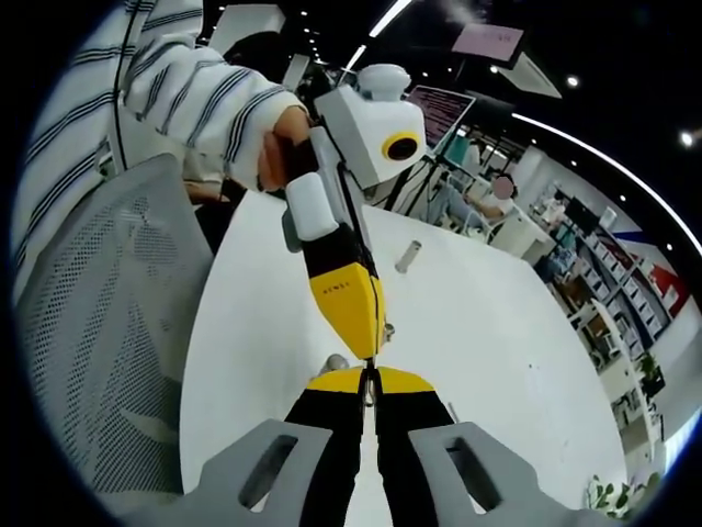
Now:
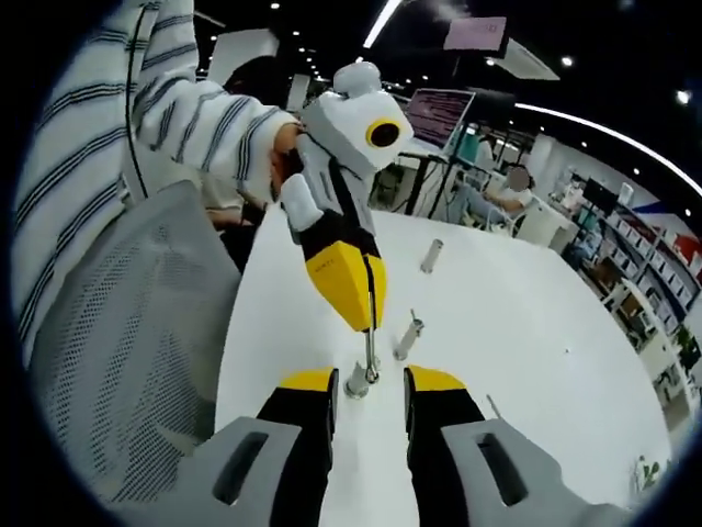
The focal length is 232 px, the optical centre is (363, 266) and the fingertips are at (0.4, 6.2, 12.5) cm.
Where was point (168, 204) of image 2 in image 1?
[147, 177]
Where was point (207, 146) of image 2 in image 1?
[196, 119]
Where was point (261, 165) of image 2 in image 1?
[253, 146]
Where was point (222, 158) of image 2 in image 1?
[211, 134]
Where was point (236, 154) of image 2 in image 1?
[227, 131]
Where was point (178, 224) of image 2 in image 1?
[156, 198]
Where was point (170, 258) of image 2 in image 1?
[144, 232]
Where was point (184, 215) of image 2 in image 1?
[163, 189]
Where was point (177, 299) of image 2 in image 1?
[147, 276]
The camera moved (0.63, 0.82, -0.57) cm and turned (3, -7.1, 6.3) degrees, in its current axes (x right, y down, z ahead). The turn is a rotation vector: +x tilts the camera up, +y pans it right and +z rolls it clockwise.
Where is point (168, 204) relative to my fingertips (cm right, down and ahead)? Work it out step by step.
In image 1: (147, 177)
Lens distortion: too large to triangulate
Estimated depth ≈ 18.5 cm
Right of the camera ≈ -21.9 cm
Down from the camera ≈ -6.9 cm
Offset = (right, down, depth) - fingertips = (-21.9, -6.9, 18.5) - (0.4, 6.2, 12.5) = (-22.3, -13.1, 6.0) cm
Between the fingers? no
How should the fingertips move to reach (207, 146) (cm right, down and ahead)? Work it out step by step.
In image 1: (196, 119)
Lens distortion: too large to triangulate
Estimated depth ≈ 18.6 cm
Right of the camera ≈ -17.0 cm
Down from the camera ≈ -13.0 cm
Offset = (right, down, depth) - fingertips = (-17.0, -13.0, 18.6) - (0.4, 6.2, 12.5) = (-17.4, -19.2, 6.1) cm
Between the fingers? no
